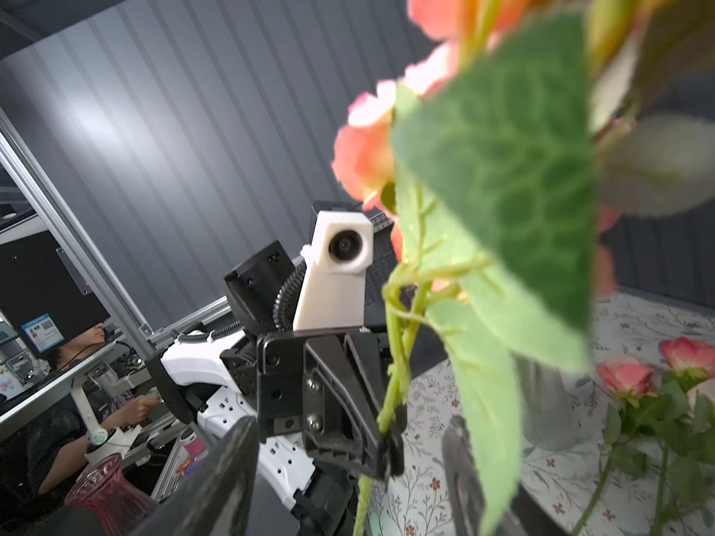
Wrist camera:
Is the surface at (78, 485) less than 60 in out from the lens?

Yes.

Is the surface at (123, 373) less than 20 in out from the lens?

No.

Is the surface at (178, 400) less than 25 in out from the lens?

Yes.

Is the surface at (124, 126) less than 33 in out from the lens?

Yes.

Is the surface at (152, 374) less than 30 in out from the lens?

Yes.

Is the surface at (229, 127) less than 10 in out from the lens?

No.

